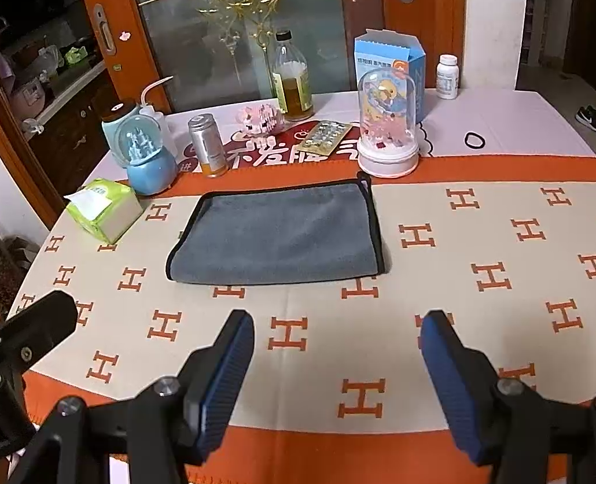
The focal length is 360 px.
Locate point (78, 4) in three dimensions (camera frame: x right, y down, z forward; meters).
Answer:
(-1.617, -1.614, 1.720)

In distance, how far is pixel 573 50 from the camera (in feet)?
6.880

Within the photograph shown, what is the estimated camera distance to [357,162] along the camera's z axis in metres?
0.604

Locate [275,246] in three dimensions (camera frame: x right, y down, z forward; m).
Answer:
(-0.032, 0.006, 0.490)

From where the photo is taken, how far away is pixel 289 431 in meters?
0.334

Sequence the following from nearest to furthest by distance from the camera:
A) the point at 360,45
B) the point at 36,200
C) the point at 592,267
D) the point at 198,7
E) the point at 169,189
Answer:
the point at 592,267 → the point at 360,45 → the point at 169,189 → the point at 198,7 → the point at 36,200

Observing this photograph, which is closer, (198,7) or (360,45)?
(360,45)

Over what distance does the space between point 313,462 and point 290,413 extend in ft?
0.200

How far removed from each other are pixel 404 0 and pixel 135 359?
862 millimetres

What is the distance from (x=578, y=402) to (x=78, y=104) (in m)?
2.082

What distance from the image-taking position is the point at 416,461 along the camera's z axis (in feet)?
0.940

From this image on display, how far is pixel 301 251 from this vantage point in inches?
18.70

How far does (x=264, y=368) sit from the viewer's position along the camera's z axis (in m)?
0.388

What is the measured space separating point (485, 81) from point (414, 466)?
2.813 feet

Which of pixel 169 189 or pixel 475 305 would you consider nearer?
pixel 475 305

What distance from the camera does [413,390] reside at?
1.110ft

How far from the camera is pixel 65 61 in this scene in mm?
1439

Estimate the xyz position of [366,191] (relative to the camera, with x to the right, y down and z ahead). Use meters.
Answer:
(0.102, -0.075, 0.521)

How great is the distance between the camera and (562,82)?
2171mm

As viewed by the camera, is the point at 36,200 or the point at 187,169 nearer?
the point at 187,169

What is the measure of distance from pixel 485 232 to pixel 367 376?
0.267 m

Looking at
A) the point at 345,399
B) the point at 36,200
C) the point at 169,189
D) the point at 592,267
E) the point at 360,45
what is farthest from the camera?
the point at 36,200

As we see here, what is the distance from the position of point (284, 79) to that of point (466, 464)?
0.708 metres
